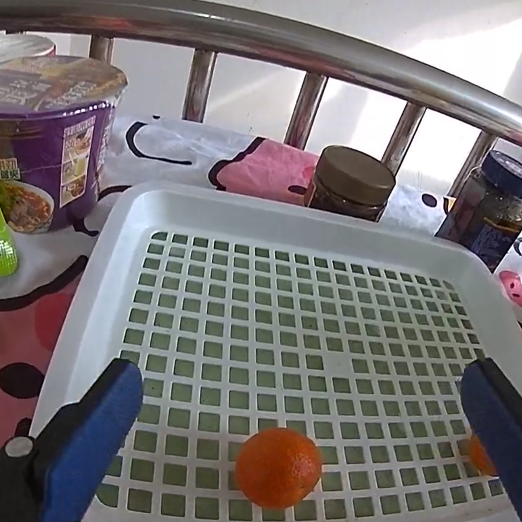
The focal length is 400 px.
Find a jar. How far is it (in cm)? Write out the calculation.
Position in the image: (352, 182)
Opposite edges: (314, 172), (389, 195)
Size in the image = √((389 - 314)² + (195 - 172)²) = 78 px
Actual size ≈ 6.6 cm
Distance from the camera = focal length × actual size / size in the image = 400 × 6.6 / 78 = 33.8 cm
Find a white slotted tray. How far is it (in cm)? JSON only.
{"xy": [258, 315], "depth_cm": 25.4}
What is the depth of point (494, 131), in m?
0.525
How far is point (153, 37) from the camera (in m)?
0.405
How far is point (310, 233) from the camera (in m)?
0.316
